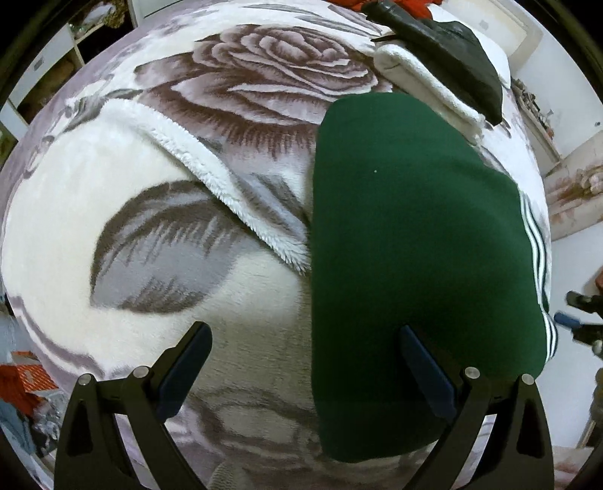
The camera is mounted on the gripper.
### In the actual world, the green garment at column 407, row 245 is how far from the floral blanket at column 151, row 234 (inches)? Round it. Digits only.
8

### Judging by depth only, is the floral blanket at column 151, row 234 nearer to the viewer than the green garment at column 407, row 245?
nope

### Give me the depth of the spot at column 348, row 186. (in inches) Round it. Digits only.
6

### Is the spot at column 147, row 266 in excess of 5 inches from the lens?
yep

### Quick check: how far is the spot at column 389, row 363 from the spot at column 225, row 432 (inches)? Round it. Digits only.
6

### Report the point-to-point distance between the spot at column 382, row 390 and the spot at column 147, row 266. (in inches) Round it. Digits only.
8

